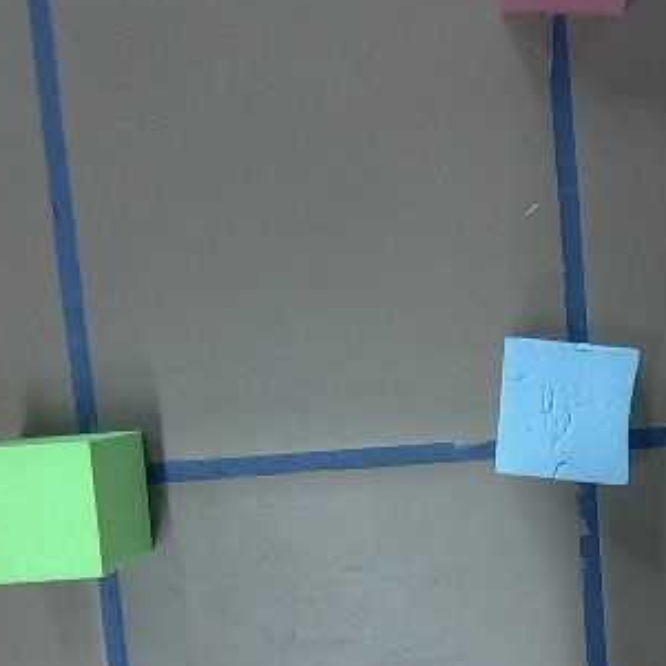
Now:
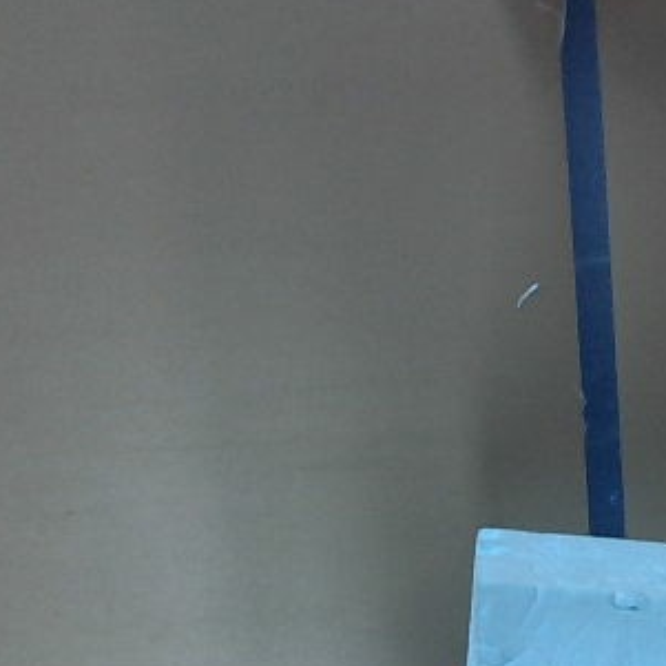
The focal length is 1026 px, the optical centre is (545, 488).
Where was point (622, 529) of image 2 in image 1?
[586, 339]
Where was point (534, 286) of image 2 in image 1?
[536, 205]
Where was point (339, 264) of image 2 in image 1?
[429, 193]
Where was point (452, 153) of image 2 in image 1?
[491, 133]
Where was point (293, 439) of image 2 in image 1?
[402, 291]
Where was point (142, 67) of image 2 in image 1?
[326, 88]
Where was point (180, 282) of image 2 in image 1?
[343, 203]
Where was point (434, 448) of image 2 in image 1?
[481, 296]
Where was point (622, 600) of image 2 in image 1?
[579, 347]
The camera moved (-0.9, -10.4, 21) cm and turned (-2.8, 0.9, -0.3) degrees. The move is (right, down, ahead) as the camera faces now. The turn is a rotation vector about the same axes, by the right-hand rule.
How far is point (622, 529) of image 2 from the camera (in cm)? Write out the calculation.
Same point in image 1: (586, 339)
Lens distortion: small
With the camera's turn undone = (586, 339) rotated by (2.8, -0.9, 0.3) degrees = (571, 288)
Disparity in y = 288 - 529 = -241 px
Pixels from centre = 288 - 488 = -200 px
Depth = (focal length × move down - pixels from centre × move ahead) / disparity = (1026 × (-10.4) - (-200) × 21) / (-241) = (-10670.4 - (-4200)) / (-241) = -6470.4 / (-241) = 26.8 cm
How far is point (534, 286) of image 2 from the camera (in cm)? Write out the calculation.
Same point in image 1: (536, 205)
Lens distortion: small
With the camera's turn undone = (536, 205) rotated by (2.8, -0.9, 0.3) degrees = (521, 150)
Disparity in y = 150 - 286 = -136 px
Pixels from centre = 150 - 488 = -338 px
Depth = (focal length × move down - pixels from centre × move ahead) / disparity = (1026 × (-10.4) - (-338) × 21) / (-136) = (-10670.4 - (-7098)) / (-136) = -3572.4 / (-136) = 26.3 cm
